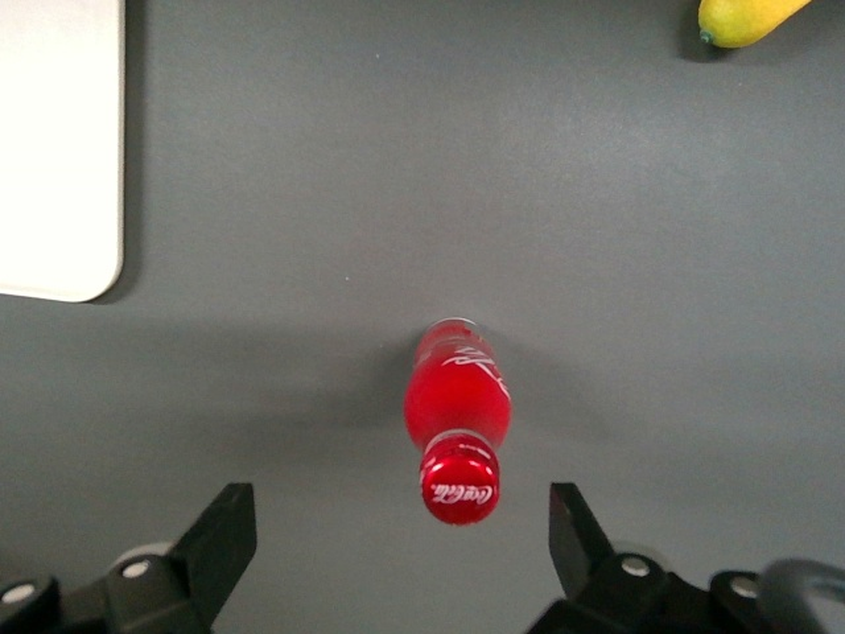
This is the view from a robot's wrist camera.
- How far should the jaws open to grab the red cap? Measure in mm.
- The red cap: about 26mm.
